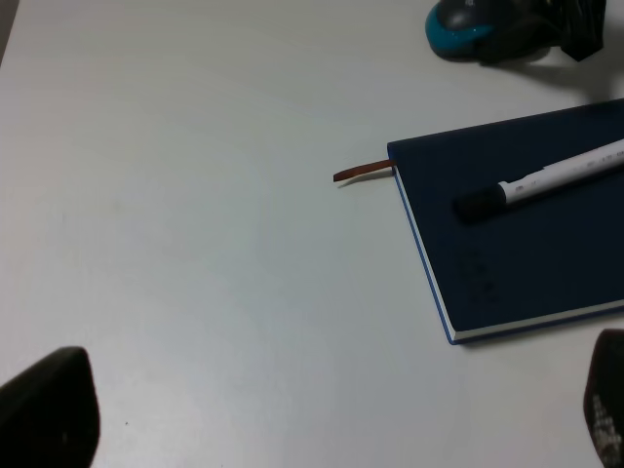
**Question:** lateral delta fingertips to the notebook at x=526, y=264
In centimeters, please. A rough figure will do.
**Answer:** 13 centimeters right

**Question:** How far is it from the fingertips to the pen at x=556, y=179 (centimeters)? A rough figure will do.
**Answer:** 32 centimeters

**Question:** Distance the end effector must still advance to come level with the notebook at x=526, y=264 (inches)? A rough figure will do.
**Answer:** 9 inches

